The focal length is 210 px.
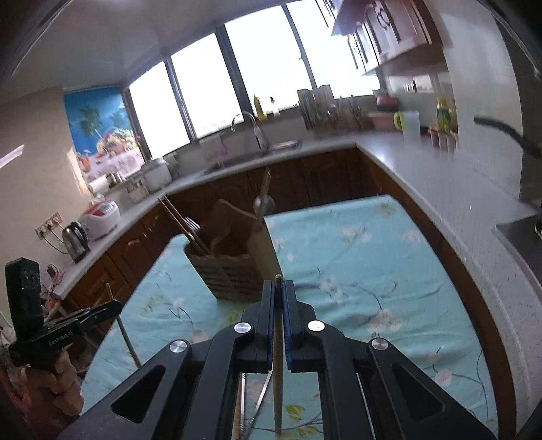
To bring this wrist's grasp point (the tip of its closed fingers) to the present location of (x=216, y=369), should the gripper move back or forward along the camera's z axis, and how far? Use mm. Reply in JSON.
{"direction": "back", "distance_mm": 77}

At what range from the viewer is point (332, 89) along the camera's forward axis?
1.382 meters

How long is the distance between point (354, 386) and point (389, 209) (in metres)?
0.546

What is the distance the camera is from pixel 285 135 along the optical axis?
1.635 metres

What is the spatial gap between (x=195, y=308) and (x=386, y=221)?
19.13 inches

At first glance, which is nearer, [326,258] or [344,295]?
[344,295]

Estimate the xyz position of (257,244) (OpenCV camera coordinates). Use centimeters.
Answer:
(-2.7, 1.9, 31.8)

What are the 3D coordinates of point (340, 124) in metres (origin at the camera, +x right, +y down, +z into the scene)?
(0.487, -0.811, 1.366)

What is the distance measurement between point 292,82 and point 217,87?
0.721m

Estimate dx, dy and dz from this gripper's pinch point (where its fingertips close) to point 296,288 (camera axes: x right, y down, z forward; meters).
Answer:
(0.038, 0.069, 0.252)

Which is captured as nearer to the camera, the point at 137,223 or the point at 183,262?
the point at 183,262

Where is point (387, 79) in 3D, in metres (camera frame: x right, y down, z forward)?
(0.979, -1.339, 1.260)

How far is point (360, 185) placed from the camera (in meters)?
1.221

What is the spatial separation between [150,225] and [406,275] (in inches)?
58.60

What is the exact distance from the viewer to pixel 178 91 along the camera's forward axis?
163.4 centimetres

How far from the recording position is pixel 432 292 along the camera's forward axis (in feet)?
0.868

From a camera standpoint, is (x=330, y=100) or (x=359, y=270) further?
(x=330, y=100)

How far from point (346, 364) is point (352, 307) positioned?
0.926 feet

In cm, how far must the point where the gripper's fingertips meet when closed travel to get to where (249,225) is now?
23.2

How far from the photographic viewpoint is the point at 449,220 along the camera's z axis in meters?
0.311

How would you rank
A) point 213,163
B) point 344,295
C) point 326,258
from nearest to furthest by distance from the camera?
point 344,295, point 326,258, point 213,163

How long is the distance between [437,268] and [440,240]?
0.300 ft

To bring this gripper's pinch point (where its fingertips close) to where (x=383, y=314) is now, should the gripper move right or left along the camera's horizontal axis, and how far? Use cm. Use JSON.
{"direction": "right", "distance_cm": 16.4}

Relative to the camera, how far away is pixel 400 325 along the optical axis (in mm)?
246

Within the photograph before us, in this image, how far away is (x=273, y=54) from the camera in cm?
137.6

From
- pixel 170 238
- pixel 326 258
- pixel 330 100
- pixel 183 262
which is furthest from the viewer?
pixel 170 238

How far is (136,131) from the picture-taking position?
184.4 cm
